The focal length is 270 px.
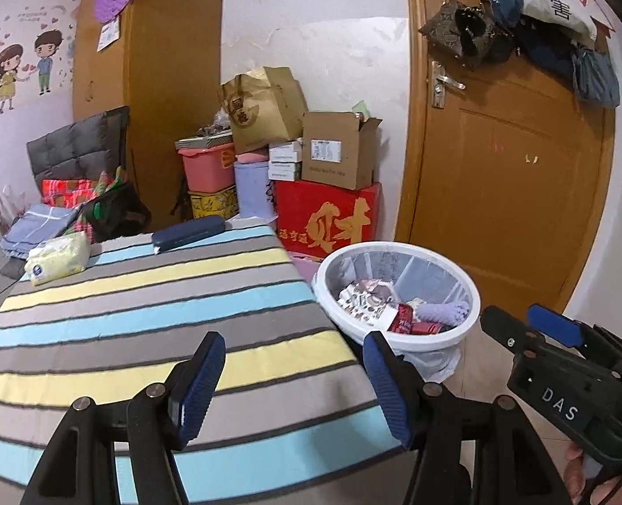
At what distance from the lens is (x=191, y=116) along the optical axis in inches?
41.67

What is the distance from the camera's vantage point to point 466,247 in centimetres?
94.5

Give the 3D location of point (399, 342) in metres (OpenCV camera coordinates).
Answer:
(0.093, 0.092, 0.262)

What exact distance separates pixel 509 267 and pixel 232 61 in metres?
1.564

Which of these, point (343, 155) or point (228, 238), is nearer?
point (228, 238)

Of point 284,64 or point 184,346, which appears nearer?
point 184,346

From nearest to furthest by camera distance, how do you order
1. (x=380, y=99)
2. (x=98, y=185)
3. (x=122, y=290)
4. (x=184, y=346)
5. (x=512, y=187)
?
1. (x=184, y=346)
2. (x=122, y=290)
3. (x=98, y=185)
4. (x=512, y=187)
5. (x=380, y=99)

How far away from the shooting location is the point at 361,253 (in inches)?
17.96

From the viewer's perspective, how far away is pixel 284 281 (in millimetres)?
366

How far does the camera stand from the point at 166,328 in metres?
0.270

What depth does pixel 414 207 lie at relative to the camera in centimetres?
98.6

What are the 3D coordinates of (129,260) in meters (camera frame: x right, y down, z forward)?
(-0.320, 0.012, 0.400)

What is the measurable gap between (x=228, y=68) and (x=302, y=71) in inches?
16.87

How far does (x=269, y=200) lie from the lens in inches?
43.76

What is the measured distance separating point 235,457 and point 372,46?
1.184 metres

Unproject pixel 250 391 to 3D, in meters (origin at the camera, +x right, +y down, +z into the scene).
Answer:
(-0.052, 0.122, 0.211)

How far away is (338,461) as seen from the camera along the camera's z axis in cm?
15.5

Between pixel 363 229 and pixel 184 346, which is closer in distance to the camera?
pixel 184 346

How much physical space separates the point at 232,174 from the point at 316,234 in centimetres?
46.3

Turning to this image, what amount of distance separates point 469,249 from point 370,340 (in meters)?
1.032

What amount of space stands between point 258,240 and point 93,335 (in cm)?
31.7

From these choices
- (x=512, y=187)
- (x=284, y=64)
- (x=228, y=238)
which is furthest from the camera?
(x=284, y=64)

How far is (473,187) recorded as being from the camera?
0.842 metres
